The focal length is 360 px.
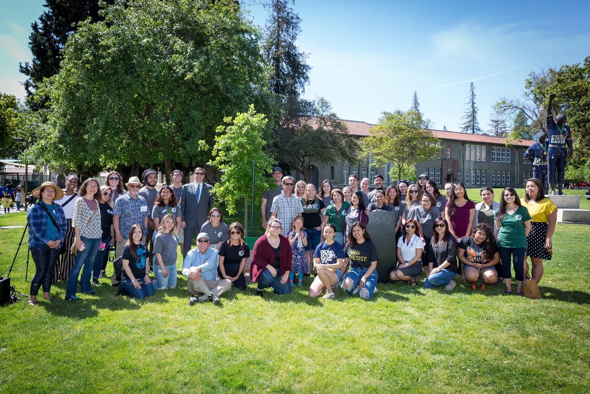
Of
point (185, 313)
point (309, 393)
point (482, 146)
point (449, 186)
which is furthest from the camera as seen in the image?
point (482, 146)

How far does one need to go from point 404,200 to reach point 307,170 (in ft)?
80.4

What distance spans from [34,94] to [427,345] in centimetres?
2746

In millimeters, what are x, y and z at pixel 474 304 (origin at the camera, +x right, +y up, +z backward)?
(2789, -1664, -5629)

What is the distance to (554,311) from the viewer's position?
5242mm

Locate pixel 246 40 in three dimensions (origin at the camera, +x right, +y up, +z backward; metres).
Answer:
(-2.28, 7.30, -16.91)

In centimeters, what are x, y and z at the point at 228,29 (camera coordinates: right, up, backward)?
(-303, 757, -1645)

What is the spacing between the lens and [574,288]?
6434 millimetres

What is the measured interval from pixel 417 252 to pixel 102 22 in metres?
16.9

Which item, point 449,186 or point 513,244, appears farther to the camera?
point 449,186

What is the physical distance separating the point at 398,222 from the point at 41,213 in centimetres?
644

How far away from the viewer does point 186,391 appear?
10.6 feet

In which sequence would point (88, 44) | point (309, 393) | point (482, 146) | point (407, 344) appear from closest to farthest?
point (309, 393), point (407, 344), point (88, 44), point (482, 146)

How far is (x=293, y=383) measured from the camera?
11.2 ft

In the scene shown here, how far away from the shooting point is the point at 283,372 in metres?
3.57

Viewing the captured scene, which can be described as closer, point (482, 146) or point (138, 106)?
point (138, 106)

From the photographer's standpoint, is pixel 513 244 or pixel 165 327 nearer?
pixel 165 327

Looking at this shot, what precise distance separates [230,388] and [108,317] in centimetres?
258

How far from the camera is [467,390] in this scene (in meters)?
3.29

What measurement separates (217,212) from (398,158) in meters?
31.1

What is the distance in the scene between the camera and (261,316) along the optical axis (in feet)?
16.7

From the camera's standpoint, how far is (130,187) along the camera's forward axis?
22.2ft

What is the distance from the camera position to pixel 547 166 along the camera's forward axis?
1511cm
